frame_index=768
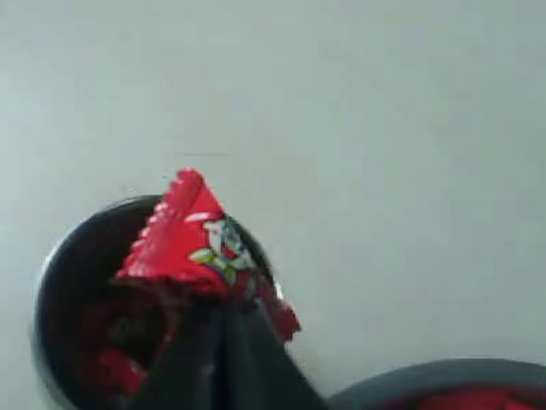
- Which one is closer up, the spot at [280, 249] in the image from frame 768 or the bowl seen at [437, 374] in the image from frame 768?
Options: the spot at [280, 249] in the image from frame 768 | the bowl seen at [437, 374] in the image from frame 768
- the bowl seen at [437, 374] in the image from frame 768
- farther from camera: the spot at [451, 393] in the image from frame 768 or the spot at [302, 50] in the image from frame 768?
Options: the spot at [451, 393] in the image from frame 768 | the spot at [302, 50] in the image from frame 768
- the spot at [302, 50] in the image from frame 768
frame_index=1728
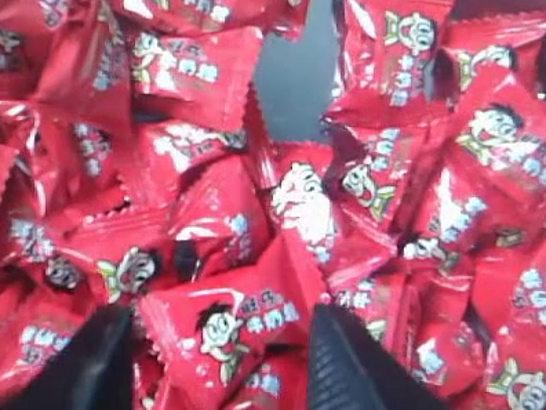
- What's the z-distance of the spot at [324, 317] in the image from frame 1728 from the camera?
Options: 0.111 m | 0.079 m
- 0.111 m
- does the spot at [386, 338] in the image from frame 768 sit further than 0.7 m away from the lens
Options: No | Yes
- No
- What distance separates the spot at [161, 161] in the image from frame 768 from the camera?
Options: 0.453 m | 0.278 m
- 0.278 m
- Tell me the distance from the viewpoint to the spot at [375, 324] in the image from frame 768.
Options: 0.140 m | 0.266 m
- 0.266 m
